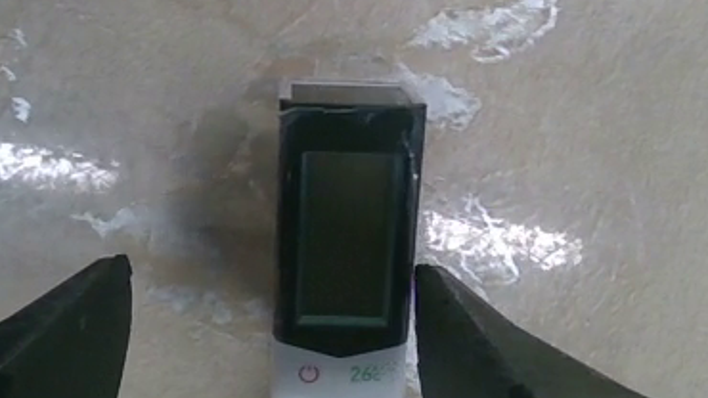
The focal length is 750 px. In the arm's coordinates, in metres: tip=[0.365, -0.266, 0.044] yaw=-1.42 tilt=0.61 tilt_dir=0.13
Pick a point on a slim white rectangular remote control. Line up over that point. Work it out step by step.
Slim white rectangular remote control: at (351, 136)
Where the gripper would land: (270, 272)
Offset right in the picture ~ 0.016 m
Offset up in the picture ~ 0.029 m
Picture right, in the arm's axes = (cos(yaw), sin(yaw)) = (cos(-1.42), sin(-1.42)) = (0.150, -0.989)
Picture up, in the arm's axes = (-sin(yaw), cos(yaw)) = (0.989, 0.150)
Move = offset right * picture right + offset up * picture up = 0.016 * (0.150, -0.989) + 0.029 * (0.989, 0.150) = (0.031, -0.011) m
New position = tip + move = (0.365, -0.266) + (0.031, -0.011) = (0.396, -0.277) m
Length of the move = sqrt(0.031**2 + (-0.011)**2) = 0.033 m
Already lined up (within 0.02 m)? 0.033 >= 0.02, so no
